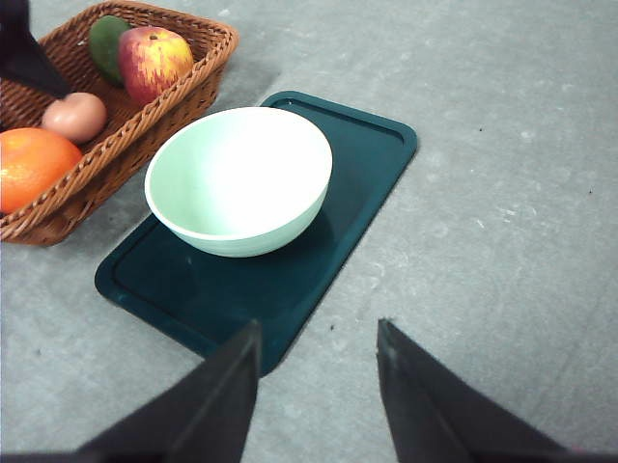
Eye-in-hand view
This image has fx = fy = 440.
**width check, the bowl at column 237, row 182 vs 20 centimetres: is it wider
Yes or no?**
no

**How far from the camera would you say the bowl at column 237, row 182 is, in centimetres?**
approx. 36.6 centimetres

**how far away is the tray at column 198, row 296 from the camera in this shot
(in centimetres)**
approx. 32.0 centimetres

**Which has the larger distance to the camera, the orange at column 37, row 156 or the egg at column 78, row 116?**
the egg

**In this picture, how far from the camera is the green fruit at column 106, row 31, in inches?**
approx. 17.3 inches

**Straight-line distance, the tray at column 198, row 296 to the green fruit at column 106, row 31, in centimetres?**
approx. 30.2 centimetres

